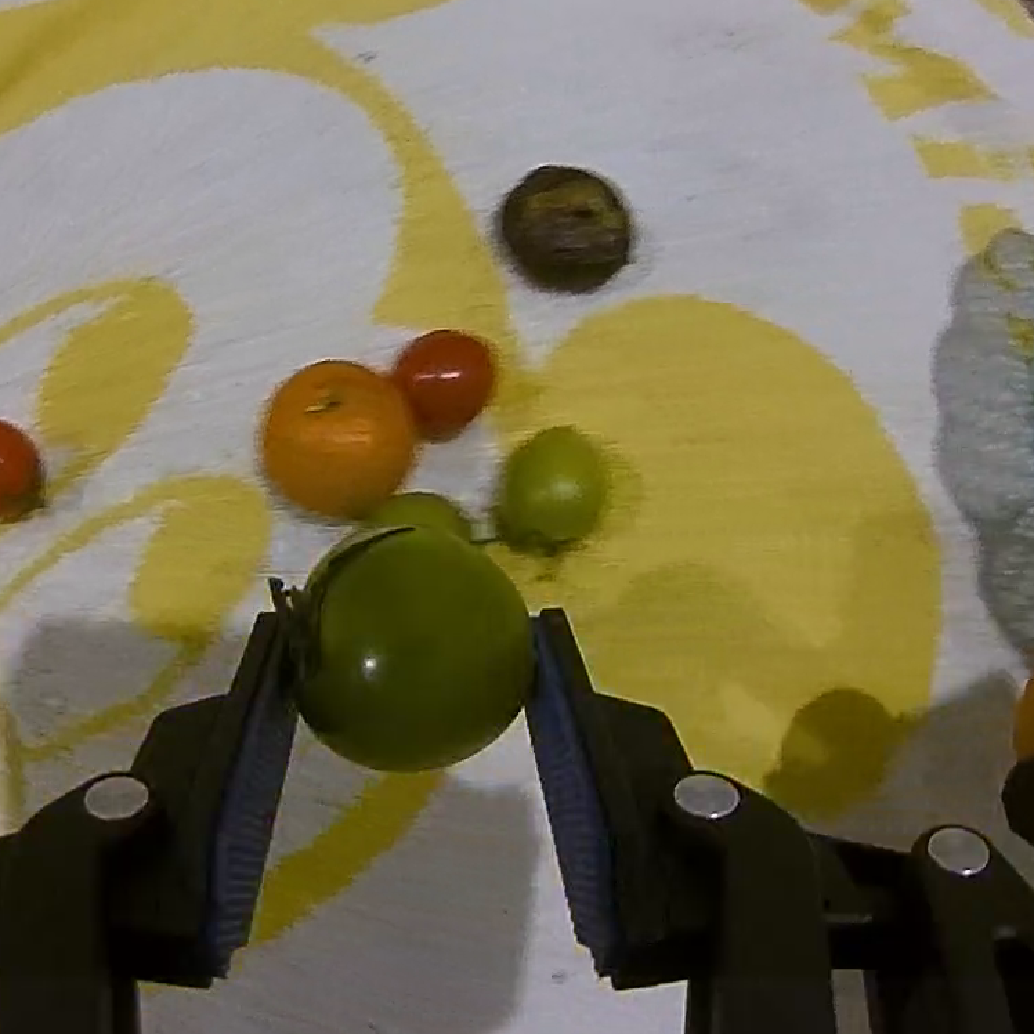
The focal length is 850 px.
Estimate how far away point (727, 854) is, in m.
0.068
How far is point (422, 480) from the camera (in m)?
0.226
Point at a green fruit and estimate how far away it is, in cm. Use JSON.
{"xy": [553, 488], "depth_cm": 20.6}
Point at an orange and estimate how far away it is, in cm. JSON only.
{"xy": [337, 433], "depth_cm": 19.6}
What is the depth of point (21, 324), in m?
0.233
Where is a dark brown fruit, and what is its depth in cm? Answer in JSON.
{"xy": [568, 227], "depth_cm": 23.5}
